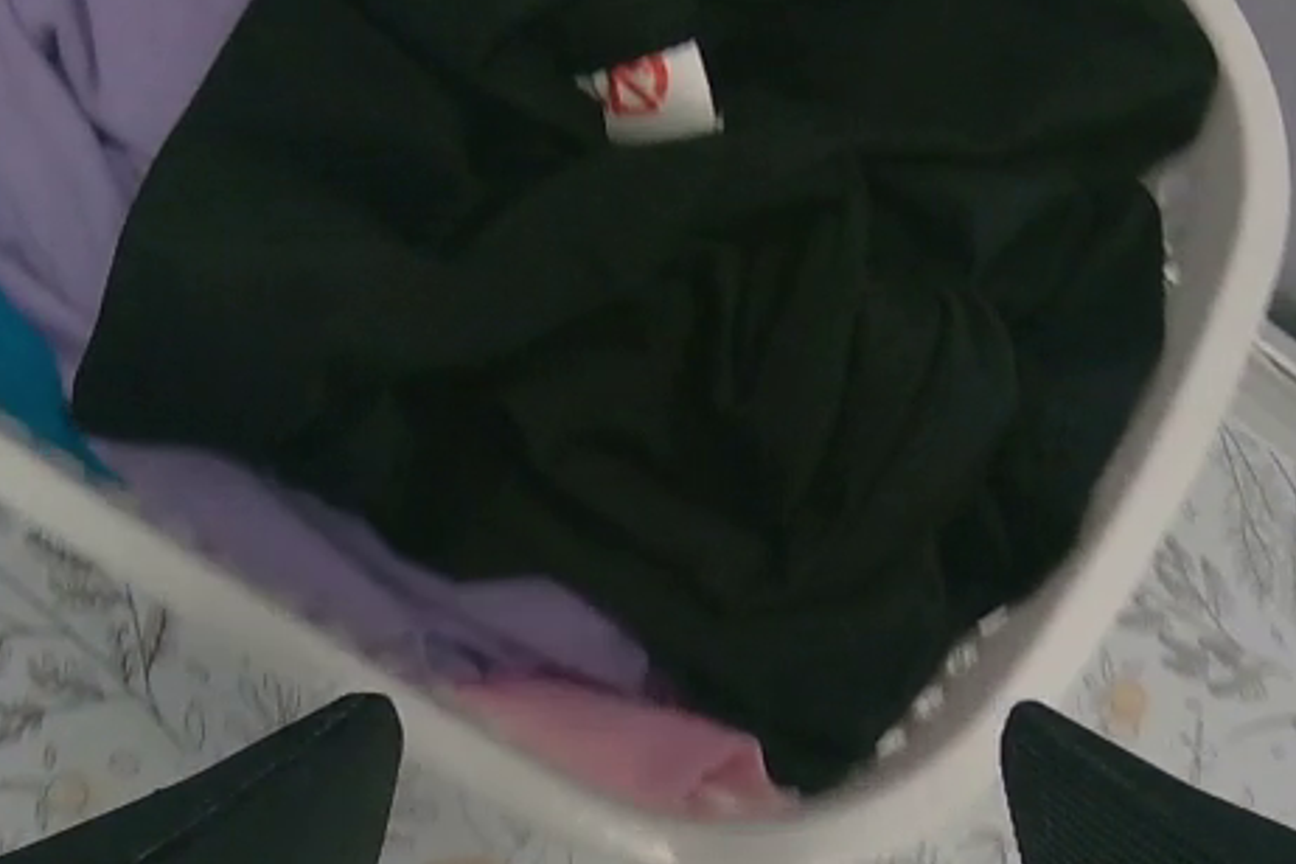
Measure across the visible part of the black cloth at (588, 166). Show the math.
Actual size ≈ 18.1 cm
Edges: (255, 1), (1119, 429)
Size in pixels = √((1119 − 255)² + (429 − 1)²) = 964 px
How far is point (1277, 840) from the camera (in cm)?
9.5
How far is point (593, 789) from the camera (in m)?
0.19
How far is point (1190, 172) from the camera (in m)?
0.24
